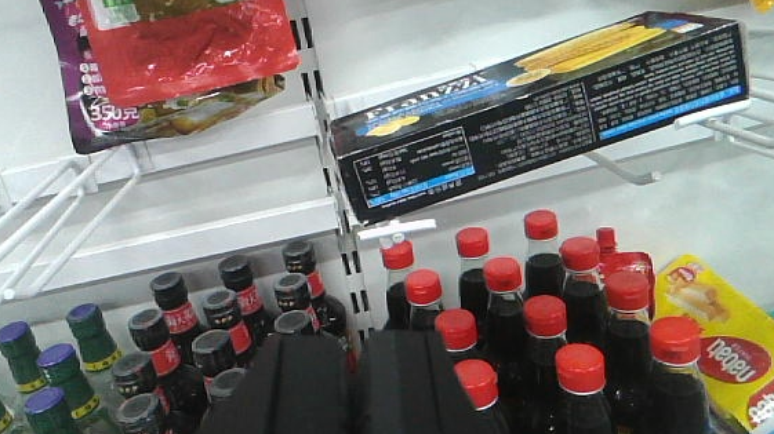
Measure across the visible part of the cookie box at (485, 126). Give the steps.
Physical size ≈ 19.8 cm
Endpoints: (339, 173), (744, 43)
Size in pixels = √((744 − 339)² + (173 − 43)²) = 425 px
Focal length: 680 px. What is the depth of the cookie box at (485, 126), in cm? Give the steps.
Distance = focal length × physical size ÷ size in pixels = 680 × 19.8 ÷ 425 = 31.7 cm
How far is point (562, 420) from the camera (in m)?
0.510
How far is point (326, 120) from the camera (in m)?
0.633
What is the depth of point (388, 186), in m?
0.323
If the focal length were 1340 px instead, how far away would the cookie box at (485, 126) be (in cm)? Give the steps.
Distance = focal length × physical size ÷ size in pixels = 1340 × 19.8 ÷ 425 = 62.4 cm
